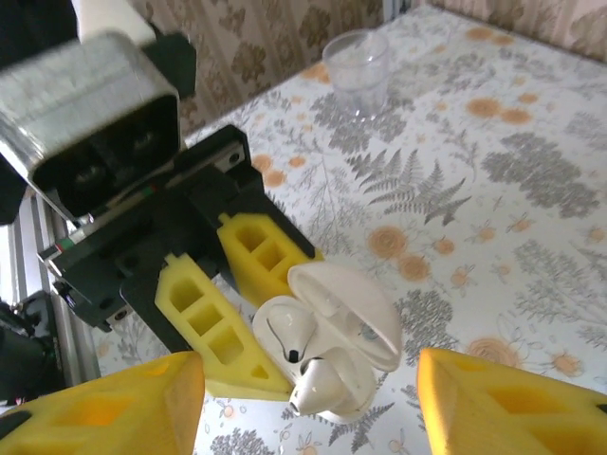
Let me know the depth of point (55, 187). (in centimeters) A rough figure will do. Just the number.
9

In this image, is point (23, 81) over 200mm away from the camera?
No.

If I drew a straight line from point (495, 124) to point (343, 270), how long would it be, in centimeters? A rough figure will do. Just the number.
42

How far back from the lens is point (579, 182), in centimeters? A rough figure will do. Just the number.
38

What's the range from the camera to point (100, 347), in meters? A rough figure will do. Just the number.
0.40

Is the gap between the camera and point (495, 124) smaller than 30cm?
No.

